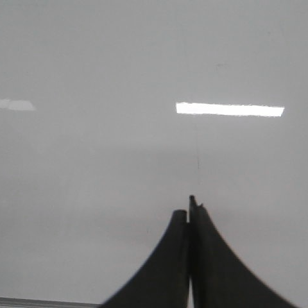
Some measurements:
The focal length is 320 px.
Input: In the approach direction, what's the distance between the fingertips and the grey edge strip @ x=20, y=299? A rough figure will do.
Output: Roughly 15 cm ahead of the tips.
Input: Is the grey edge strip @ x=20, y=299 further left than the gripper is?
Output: yes
